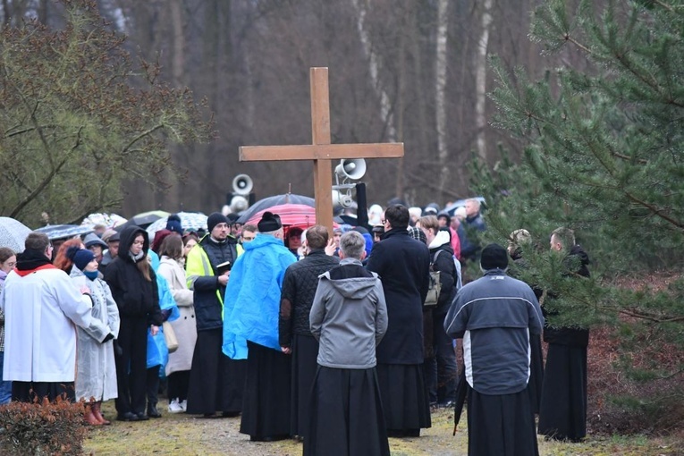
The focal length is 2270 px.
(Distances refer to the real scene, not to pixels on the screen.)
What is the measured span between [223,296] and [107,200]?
31.7 feet

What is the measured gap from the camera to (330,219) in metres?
21.6

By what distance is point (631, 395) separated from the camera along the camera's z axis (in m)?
19.0

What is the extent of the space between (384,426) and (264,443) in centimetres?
257

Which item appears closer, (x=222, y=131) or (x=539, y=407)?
(x=539, y=407)

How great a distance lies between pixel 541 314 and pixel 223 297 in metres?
7.11

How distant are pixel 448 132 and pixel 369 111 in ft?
9.52

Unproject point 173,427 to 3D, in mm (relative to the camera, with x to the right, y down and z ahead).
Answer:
(-1601, 1893, 21480)

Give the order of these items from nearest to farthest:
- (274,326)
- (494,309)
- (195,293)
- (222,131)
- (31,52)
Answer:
(494,309), (274,326), (195,293), (31,52), (222,131)

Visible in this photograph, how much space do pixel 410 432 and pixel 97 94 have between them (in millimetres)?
9721

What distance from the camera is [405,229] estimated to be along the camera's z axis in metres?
19.6

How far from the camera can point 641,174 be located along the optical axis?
1538cm

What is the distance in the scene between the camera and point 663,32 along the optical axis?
16.2 meters

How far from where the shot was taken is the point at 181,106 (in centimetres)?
3004

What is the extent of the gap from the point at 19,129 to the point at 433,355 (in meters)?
8.65

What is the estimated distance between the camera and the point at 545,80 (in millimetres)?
18392

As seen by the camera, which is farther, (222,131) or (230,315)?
(222,131)

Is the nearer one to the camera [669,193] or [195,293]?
[669,193]

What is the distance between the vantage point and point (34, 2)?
52989 millimetres

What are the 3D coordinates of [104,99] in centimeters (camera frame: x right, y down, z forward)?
(-296, -160, 2825)

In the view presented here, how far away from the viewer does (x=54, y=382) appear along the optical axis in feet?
63.4

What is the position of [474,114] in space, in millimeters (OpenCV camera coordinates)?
(4041, -3481, 69225)

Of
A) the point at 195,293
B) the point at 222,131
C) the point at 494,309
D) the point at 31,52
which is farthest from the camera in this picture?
the point at 222,131
